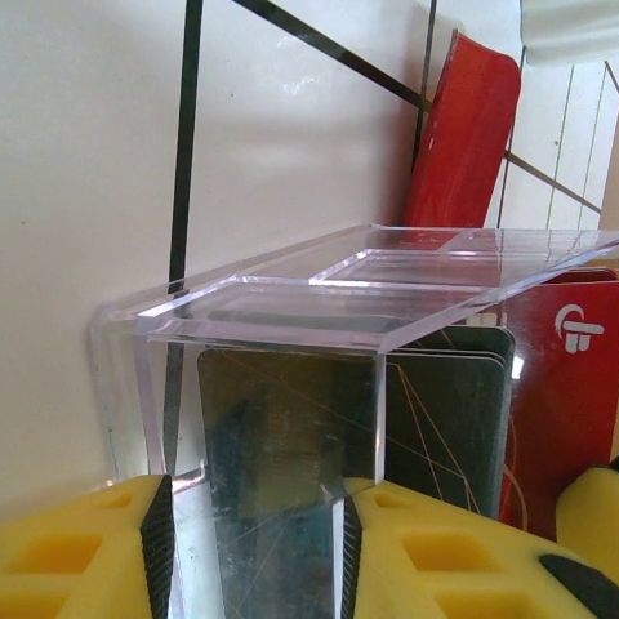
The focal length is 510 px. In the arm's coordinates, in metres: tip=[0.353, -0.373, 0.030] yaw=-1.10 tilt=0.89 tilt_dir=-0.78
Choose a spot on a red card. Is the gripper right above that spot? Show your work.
Red card: pixel (569, 328)
Spot straight below the gripper: (198, 472)
Gap right in the image ≈ 0.053 m
Gap up in the image ≈ 0.029 m
Image right, in the arm's axes = (cos(yaw), sin(yaw)) = (cos(-1.10), sin(-1.10)) = (0.454, -0.891)
Image up, in the arm's axes = (-sin(yaw), cos(yaw)) = (0.891, 0.454)
Move = gap right × image right + gap up × image up = 0.053 × (0.454, -0.891) + 0.029 × (0.891, 0.454) = (0.050, -0.034) m
Target = tip + move = (0.353, -0.373) + (0.050, -0.034) = (0.403, -0.407) m
Length of the move = √(0.050² + (-0.034)²) = 0.060 m
Lined up (within 0.02 m)? 0.060 ≥ 0.02, so no
